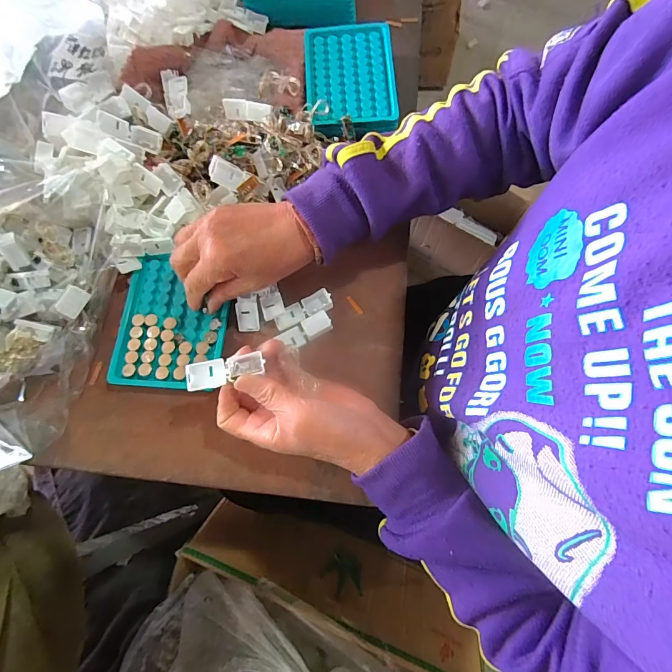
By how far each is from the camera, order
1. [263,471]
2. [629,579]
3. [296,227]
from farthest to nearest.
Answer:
[263,471] → [296,227] → [629,579]

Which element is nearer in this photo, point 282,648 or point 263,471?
point 263,471

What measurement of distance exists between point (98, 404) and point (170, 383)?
73 millimetres

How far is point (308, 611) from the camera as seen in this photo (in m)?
0.475

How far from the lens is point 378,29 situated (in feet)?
1.382

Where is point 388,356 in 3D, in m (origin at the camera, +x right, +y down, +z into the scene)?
(0.048, 0.018, 0.341)

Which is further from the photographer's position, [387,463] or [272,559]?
[272,559]

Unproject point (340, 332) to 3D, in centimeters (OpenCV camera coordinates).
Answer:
(0.4, -0.3, 34.2)

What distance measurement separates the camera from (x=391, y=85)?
40.4cm

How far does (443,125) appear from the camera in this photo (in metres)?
0.291

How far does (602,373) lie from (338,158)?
0.224 meters

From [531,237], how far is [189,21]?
44.3 centimetres

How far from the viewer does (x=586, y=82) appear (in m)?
0.228

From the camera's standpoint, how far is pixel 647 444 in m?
0.162

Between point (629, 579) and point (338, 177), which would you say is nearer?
point (629, 579)

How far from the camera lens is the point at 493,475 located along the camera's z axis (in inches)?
9.58

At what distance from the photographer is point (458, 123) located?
0.938 ft

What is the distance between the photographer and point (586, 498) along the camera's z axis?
0.567ft

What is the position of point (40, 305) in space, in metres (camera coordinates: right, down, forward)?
(-0.238, -0.024, 0.301)

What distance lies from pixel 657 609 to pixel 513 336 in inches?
5.70

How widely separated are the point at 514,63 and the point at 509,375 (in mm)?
223

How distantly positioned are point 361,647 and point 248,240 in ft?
1.624

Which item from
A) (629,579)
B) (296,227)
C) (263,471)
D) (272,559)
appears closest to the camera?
(629,579)
